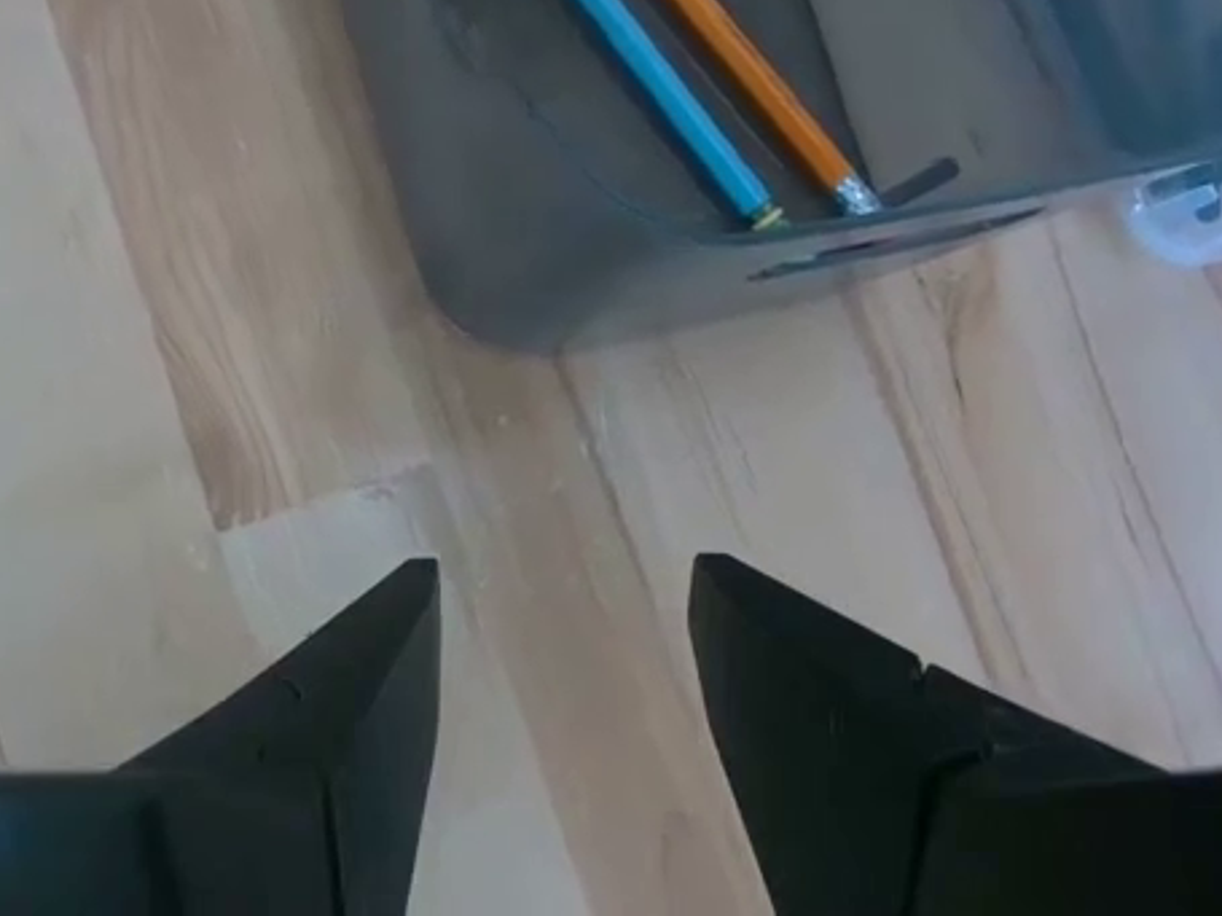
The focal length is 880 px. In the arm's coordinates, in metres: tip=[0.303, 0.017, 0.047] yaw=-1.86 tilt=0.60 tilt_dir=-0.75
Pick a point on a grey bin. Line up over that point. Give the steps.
Grey bin: at (1016, 73)
Going straight down, the gripper lands at: (441, 588)
Error right in the picture ≈ 0.157 m
Error up in the picture ≈ 0.138 m
Picture right, in the arm's axes = (cos(yaw), sin(yaw)) = (cos(-1.86), sin(-1.86)) = (-0.285, -0.958)
Picture up, in the arm's axes = (-sin(yaw), cos(yaw)) = (0.958, -0.285)
Move = error right × picture right + error up × picture up = 0.157 × (-0.285, -0.958) + 0.138 × (0.958, -0.285) = (0.087, -0.190) m
Goal = tip + move = (0.303, 0.017) + (0.087, -0.190) = (0.390, -0.173) m
Length of the move = √(0.087² + (-0.190)²) = 0.209 m
Already lined up (within 0.02 m)? 0.209 ≥ 0.02, so no
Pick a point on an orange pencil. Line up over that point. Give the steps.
Orange pencil: at (707, 17)
Going straight down, the gripper lands at: (441, 588)
Error right in the picture ≈ 0.065 m
Error up in the picture ≈ 0.137 m
Picture right, in the arm's axes = (cos(yaw), sin(yaw)) = (cos(-1.86), sin(-1.86)) = (-0.285, -0.958)
Picture up, in the arm's axes = (-sin(yaw), cos(yaw)) = (0.958, -0.285)
Move = error right × picture right + error up × picture up = 0.065 × (-0.285, -0.958) + 0.137 × (0.958, -0.285) = (0.113, -0.101) m
Goal = tip + move = (0.303, 0.017) + (0.113, -0.101) = (0.416, -0.084) m
Length of the move = √(0.113² + (-0.101)²) = 0.152 m
Already lined up (within 0.02 m)? 0.152 ≥ 0.02, so no
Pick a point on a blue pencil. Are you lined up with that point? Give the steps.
Blue pencil: at (694, 124)
Going straight down, the gripper lands at: (441, 588)
Error right in the picture ≈ 0.060 m
Error up in the picture ≈ 0.108 m
Picture right, in the arm's axes = (cos(yaw), sin(yaw)) = (cos(-1.86), sin(-1.86)) = (-0.285, -0.958)
Picture up, in the arm's axes = (-sin(yaw), cos(yaw)) = (0.958, -0.285)
Move = error right × picture right + error up × picture up = 0.060 × (-0.285, -0.958) + 0.108 × (0.958, -0.285) = (0.086, -0.088) m
Goal = tip + move = (0.303, 0.017) + (0.086, -0.088) = (0.389, -0.071) m
Length of the move = √(0.086² + (-0.088)²) = 0.123 m
Lined up (within 0.02 m)? 0.123 ≥ 0.02, so no
